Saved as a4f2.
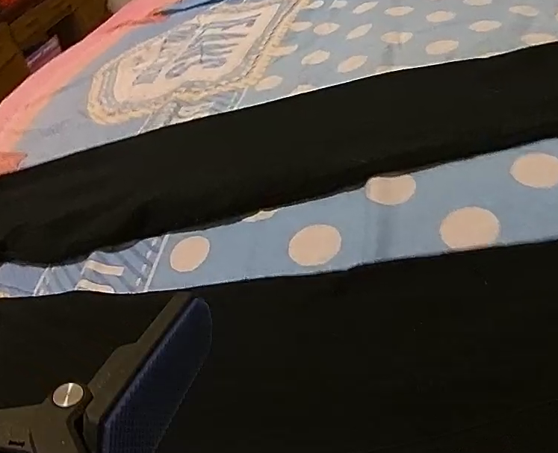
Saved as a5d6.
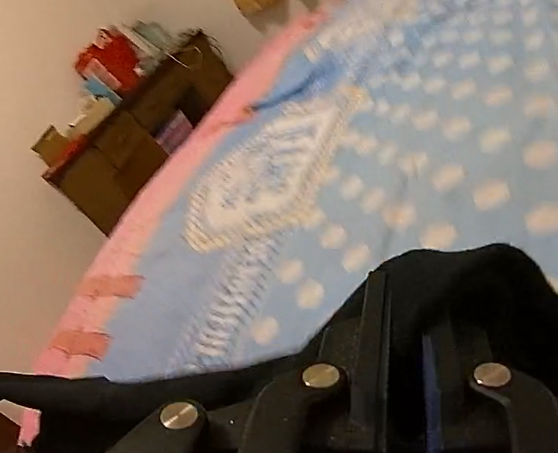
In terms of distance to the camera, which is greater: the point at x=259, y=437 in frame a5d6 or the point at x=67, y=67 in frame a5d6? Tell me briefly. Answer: The point at x=67, y=67 in frame a5d6 is further away.
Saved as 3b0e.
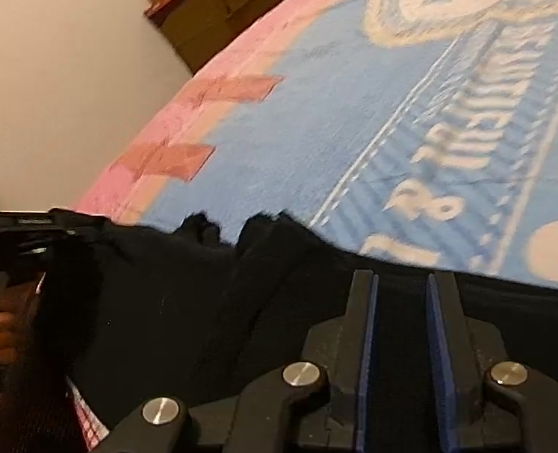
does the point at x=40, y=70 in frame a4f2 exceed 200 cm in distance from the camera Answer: No.
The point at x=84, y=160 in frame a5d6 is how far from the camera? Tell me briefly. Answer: Estimated at 219 cm.
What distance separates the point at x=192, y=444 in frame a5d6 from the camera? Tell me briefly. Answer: About 7 cm.
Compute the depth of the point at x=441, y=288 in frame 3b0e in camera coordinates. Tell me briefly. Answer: Depth: 11 cm.
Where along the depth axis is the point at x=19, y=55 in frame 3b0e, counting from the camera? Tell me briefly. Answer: About 187 cm.
